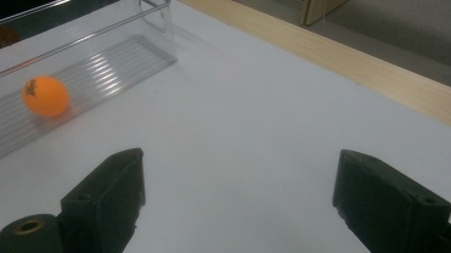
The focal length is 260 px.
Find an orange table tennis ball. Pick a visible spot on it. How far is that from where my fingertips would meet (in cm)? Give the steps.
Where the fingertips would meet: at (235, 166), depth ≈ 11.2 cm
Orange table tennis ball: at (45, 96), depth ≈ 25.2 cm
Ahead = object depth - fingertip depth = 25.2 - 11.2 = 14.0 cm
Right of the fingertips ≈ -17.1 cm
Down from the fingertips ≈ -5.6 cm
Total distance = sqrt(ahead^2 + right^2 + down^2) = sqrt(14.0^2 + (-17.1)^2 + (-5.6)^2) = 22.8 cm
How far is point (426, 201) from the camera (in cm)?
6.5
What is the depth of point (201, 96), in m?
0.29
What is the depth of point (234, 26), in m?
0.42
